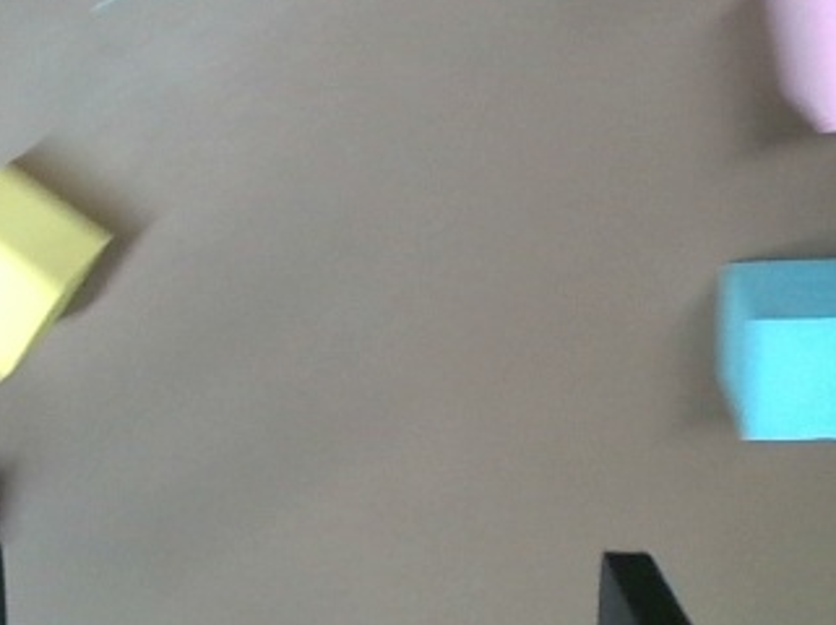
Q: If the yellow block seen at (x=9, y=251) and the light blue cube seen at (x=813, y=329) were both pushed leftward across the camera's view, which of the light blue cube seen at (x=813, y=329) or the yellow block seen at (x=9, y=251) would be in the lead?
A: The yellow block.
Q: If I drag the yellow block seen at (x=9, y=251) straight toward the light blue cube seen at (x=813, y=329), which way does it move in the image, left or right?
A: Right.
